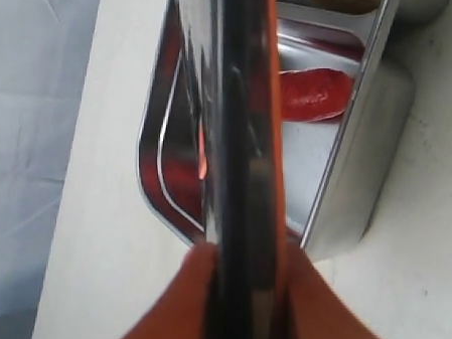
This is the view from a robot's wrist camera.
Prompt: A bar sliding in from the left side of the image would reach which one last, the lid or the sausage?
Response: the sausage

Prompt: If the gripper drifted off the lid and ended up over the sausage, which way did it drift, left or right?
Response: right

